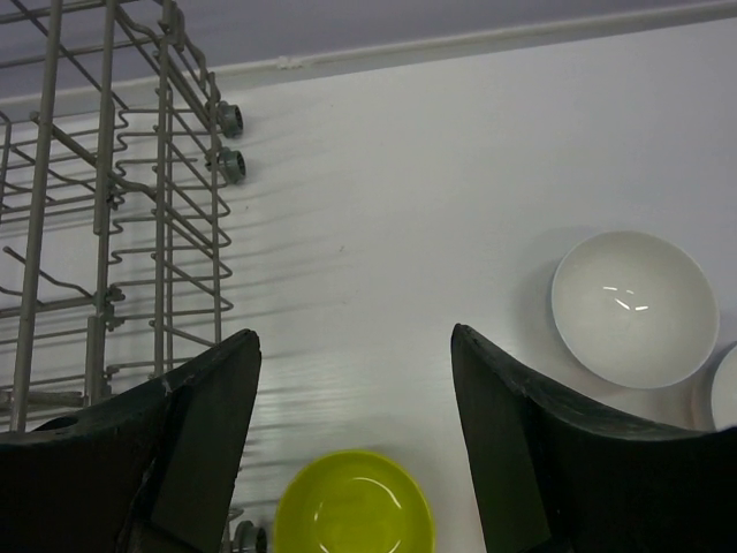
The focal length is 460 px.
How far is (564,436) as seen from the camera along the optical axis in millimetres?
66

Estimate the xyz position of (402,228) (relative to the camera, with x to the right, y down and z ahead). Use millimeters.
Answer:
(29, -47, 419)

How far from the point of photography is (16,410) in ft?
0.52

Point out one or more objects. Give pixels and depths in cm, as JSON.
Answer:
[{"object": "yellow-green bowl", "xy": [355, 502], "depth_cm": 34.7}]

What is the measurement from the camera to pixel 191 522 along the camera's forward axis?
0.09 metres

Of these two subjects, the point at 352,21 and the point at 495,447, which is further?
the point at 352,21

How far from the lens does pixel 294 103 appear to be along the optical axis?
0.47 metres

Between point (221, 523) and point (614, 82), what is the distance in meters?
0.50

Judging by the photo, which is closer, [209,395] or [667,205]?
[209,395]

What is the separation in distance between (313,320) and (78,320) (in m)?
0.21

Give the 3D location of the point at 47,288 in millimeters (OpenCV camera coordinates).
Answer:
(-293, 8, 408)

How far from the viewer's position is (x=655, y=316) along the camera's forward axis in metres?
0.36

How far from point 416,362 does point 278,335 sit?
0.12m

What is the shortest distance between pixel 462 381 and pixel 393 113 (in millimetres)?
373

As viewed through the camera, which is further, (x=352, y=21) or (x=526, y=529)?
(x=352, y=21)

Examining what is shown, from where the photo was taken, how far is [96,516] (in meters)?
0.06

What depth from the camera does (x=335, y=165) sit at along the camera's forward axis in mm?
442

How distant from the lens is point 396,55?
0.47m
